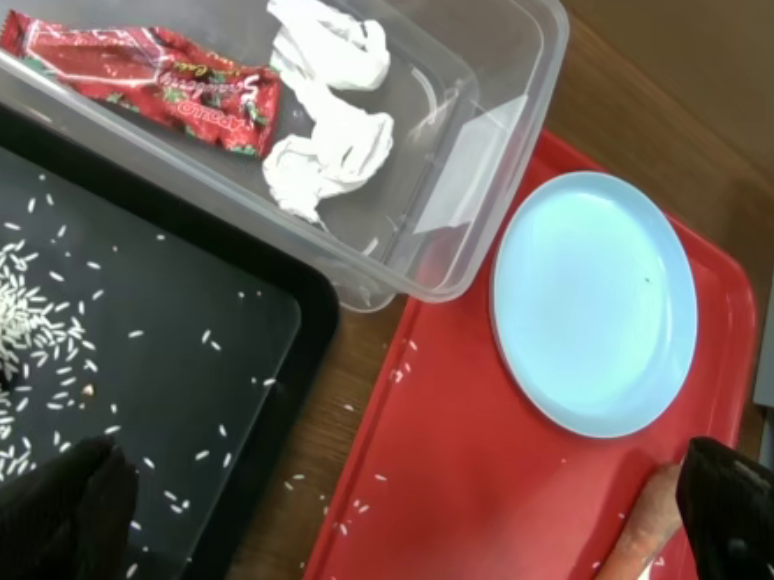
- Relative to my gripper, is the pale blue plate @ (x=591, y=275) on the left or the right?
- right
